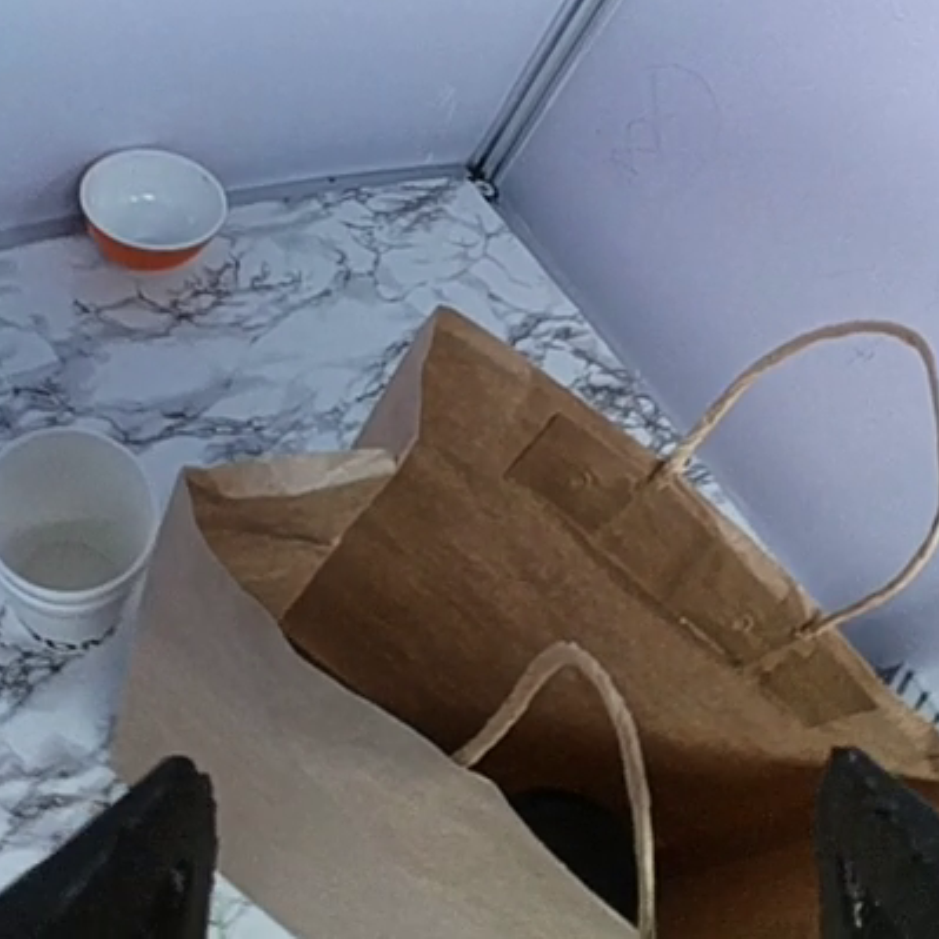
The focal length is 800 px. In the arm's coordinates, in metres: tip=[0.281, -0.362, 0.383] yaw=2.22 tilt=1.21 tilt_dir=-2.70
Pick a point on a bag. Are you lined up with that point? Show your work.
Bag: pixel (493, 528)
Going straight down, the gripper lands at: (189, 907)
Error right in the image ≈ 0.064 m
Error up in the image ≈ 0.134 m
Image right, in the arm's axes = (cos(yaw), sin(yaw)) = (cos(2.22), sin(2.22)) = (-0.605, 0.797)
Image up, in the arm's axes = (-sin(yaw), cos(yaw)) = (-0.797, -0.605)
Move = error right × image right + error up × image up = 0.064 × (-0.605, 0.797) + 0.134 × (-0.797, -0.605) = (-0.146, -0.030) m
New position = tip + move = (0.281, -0.362) + (-0.146, -0.030) = (0.135, -0.392) m
Distance to move = √((-0.146)² + (-0.030)²) = 0.149 m
Lined up (within 0.02 m)? 0.149 ≥ 0.02, so no
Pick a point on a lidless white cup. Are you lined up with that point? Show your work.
Lidless white cup: pixel (69, 521)
Going straight down, the gripper lands at: (189, 907)
Error right in the image ≈ -0.105 m
Error up in the image ≈ 0.176 m
Image right, in the arm's axes = (cos(yaw), sin(yaw)) = (cos(2.22), sin(2.22)) = (-0.605, 0.797)
Image up, in the arm's axes = (-sin(yaw), cos(yaw)) = (-0.797, -0.605)
Move = error right × image right + error up × image up = -0.105 × (-0.605, 0.797) + 0.176 × (-0.797, -0.605) = (-0.077, -0.190) m
New position = tip + move = (0.281, -0.362) + (-0.077, -0.190) = (0.204, -0.552) m
Distance to move = √((-0.077)² + (-0.190)²) = 0.205 m
Lined up (within 0.02 m)? 0.205 ≥ 0.02, so no
